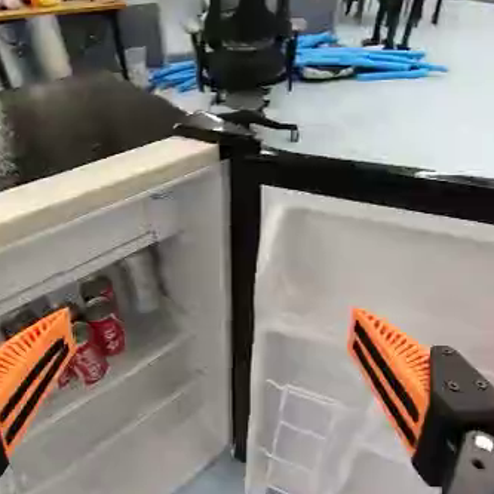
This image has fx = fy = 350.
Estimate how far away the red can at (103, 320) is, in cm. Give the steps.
Actual size ≈ 10.5 cm
Opposite edges: (94, 299), (118, 353)
Apparent size = √((118 − 94)² + (353 − 299)²) = 59 px
Depth = focal length × actual size / apparent size = 350 × 10.5 / 59 = 62.3 cm
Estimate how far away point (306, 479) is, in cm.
60.5
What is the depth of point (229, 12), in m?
1.700
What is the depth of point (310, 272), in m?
0.387
